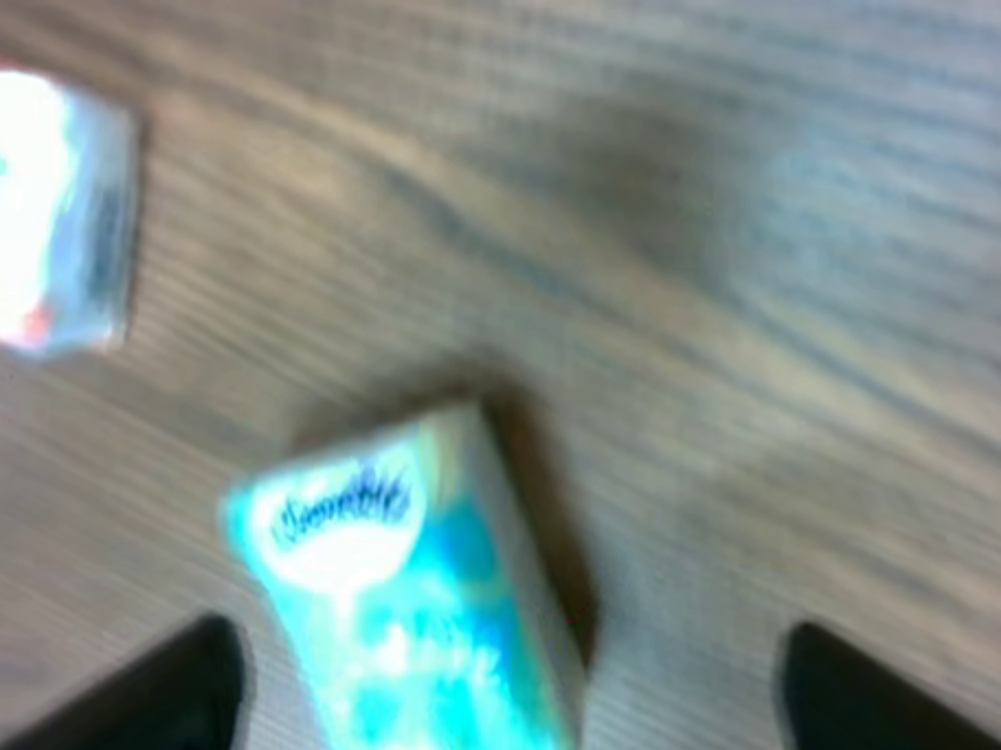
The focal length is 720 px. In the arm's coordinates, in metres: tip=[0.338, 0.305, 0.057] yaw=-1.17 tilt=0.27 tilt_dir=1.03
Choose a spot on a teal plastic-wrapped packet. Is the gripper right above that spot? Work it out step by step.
Teal plastic-wrapped packet: pixel (376, 529)
Spot straight below the gripper: (563, 497)
Offset right in the image: about -0.031 m
Offset up in the image: about 0.002 m
Image right, in the arm's axes = (cos(yaw), sin(yaw)) = (cos(-1.17), sin(-1.17)) = (0.390, -0.921)
Image up, in the arm's axes = (-sin(yaw), cos(yaw)) = (0.921, 0.390)
Move = offset right * image right + offset up * image up = -0.031 * (0.390, -0.921) + 0.002 * (0.921, 0.390) = (-0.010, 0.029) m
Target = tip + move = (0.338, 0.305) + (-0.010, 0.029) = (0.328, 0.334) m
Length of the move = sqrt((-0.010)^2 + 0.029^2) = 0.031 m
Lined up (within 0.02 m)? 0.031 >= 0.02, so no
